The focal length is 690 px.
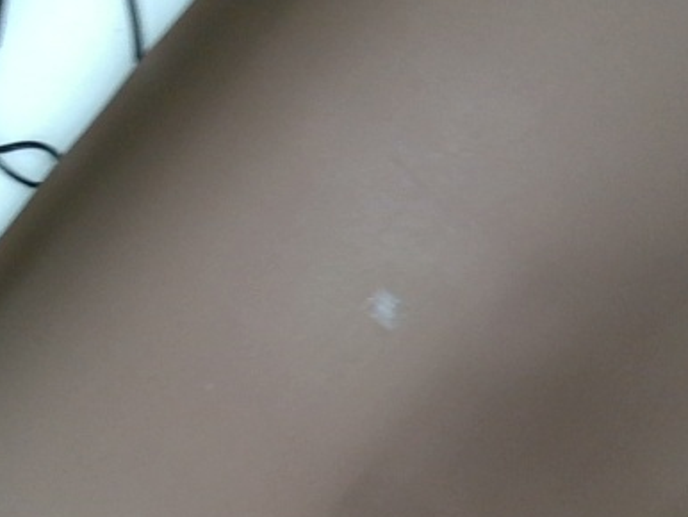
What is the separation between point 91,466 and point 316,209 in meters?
0.30

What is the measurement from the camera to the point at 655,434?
0.52 metres

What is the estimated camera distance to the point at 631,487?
52.1 cm

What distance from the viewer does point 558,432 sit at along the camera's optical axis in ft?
1.74

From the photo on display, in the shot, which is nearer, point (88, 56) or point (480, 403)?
point (480, 403)

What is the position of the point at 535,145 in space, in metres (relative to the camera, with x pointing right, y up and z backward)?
(0.147, 0.086, -0.532)

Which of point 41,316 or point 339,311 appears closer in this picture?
point 339,311

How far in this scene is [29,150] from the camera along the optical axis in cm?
60.0

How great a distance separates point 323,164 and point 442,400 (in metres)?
0.21

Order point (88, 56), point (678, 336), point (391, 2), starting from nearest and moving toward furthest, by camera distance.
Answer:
point (678, 336) < point (391, 2) < point (88, 56)

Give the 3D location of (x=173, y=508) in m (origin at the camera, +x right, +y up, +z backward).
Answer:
(-0.146, -0.215, -0.581)

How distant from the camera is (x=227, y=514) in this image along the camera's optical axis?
574 millimetres

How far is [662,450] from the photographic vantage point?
51.7 cm

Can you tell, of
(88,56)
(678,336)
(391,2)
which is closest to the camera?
(678,336)

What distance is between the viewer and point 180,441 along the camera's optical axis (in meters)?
0.58

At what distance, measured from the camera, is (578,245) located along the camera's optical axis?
52.7 cm

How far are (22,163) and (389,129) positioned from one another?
313mm

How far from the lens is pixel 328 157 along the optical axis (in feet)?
1.83

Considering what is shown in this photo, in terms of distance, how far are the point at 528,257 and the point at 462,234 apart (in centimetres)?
5.4

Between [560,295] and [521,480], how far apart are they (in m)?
0.15

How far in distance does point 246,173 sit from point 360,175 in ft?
0.30

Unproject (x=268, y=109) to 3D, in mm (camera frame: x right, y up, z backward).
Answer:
(-60, 117, -566)
